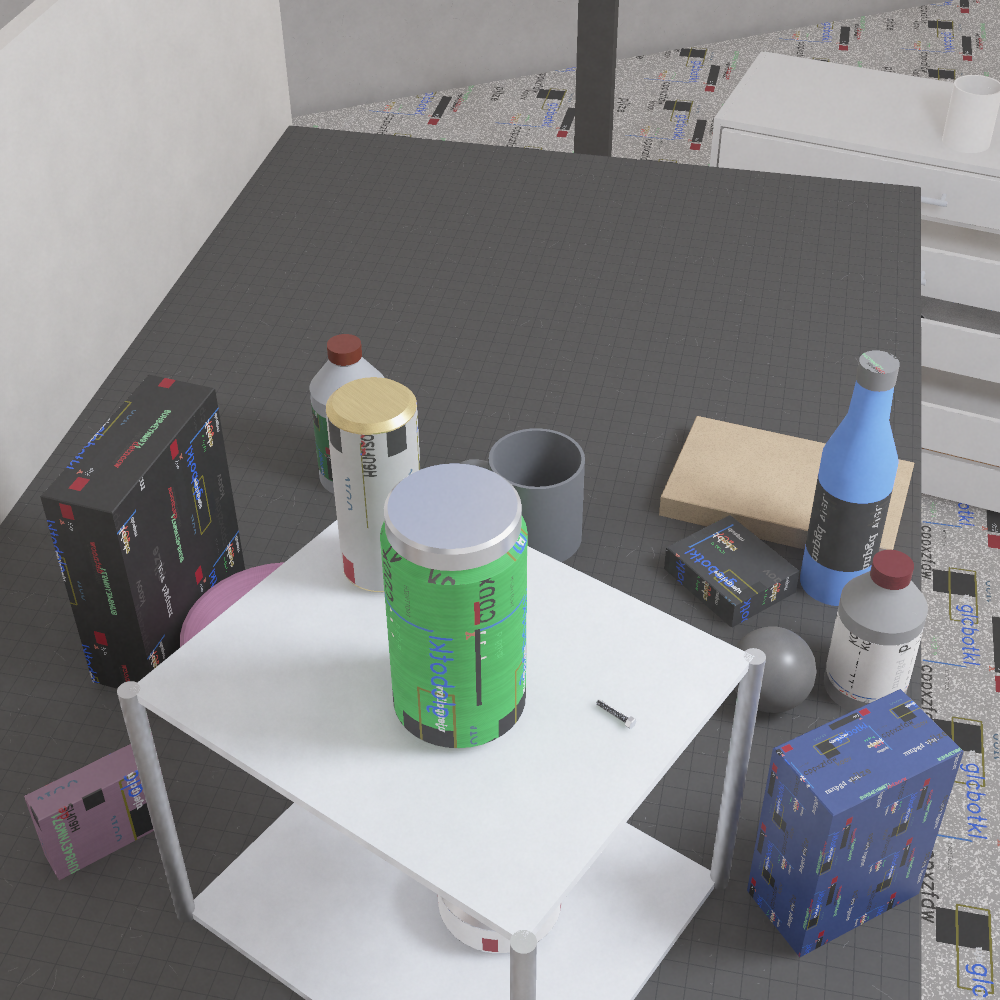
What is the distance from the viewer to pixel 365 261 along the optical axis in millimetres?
1646

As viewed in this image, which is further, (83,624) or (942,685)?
(942,685)

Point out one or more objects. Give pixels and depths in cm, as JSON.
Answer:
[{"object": "mug", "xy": [540, 468], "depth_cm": 129.0}, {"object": "bottle", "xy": [853, 485], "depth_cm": 113.7}]

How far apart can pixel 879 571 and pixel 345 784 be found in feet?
1.52

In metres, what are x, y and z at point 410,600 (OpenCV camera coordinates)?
(-0.046, 0.051, 0.740)

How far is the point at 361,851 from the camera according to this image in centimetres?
102.9

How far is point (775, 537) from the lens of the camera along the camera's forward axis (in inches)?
50.31

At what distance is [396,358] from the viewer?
150.1 cm

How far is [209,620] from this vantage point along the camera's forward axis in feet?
3.86

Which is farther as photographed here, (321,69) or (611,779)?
(321,69)

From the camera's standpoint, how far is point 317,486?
1345 millimetres

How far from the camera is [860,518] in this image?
3.798 feet

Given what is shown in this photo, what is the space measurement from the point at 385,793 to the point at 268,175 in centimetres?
118.0

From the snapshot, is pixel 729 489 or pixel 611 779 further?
pixel 729 489

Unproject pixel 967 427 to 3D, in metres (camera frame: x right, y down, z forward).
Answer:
(0.824, -0.128, 2.547)

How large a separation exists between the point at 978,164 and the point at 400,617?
2.07 meters

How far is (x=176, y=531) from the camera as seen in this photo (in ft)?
3.67

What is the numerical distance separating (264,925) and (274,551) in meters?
0.38
